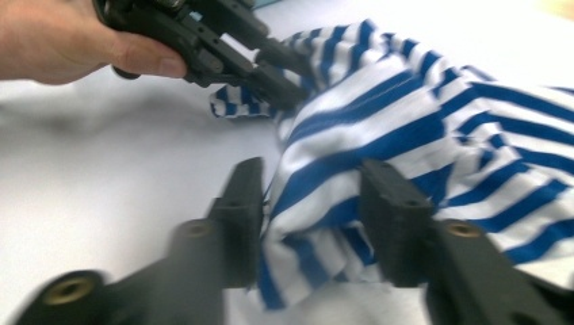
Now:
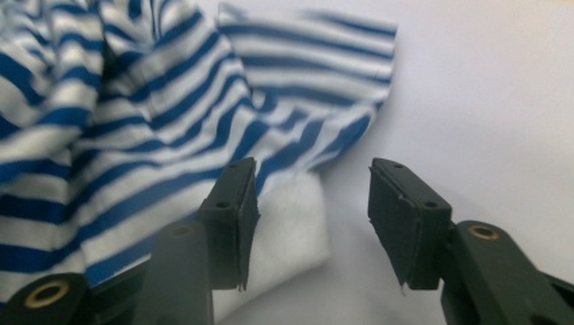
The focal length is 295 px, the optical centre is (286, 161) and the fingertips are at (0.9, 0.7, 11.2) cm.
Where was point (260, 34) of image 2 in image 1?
[515, 102]
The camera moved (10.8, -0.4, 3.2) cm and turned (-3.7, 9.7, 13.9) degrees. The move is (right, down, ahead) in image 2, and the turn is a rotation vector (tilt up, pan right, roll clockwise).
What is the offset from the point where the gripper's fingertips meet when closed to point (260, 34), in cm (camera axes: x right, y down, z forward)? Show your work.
In image 1: (515, 102)
Lens distortion: small
With the camera's turn undone = (515, 102) rotated by (3.7, -9.7, -13.9) degrees = (427, 46)
Shift in x = 427 - 260 = 167 px
Pixels from centre = 427 - 286 = 141 px
Depth = (focal length * move right - pixels from centre * move ahead) / shift = (295 * 10.8 - 141 * 3.2) / 167 = (3186 - 451.2) / 167 = 2734.8 / 167 = 16.4 cm
Right of the camera = (x - centre x) * depth / focal length = (260 - 286) * 16.4 / 295 = -1.4 cm
Down from the camera = (y - centre y) * depth / focal length = (34 - 161) * 16.4 / 295 = -7.1 cm
Offset = (right, down, depth) - fingertips = (-1.4, -7.1, 16.4) - (0.9, 0.7, 11.2) = (-2.3, -7.8, 5.2) cm
Between the fingers? no
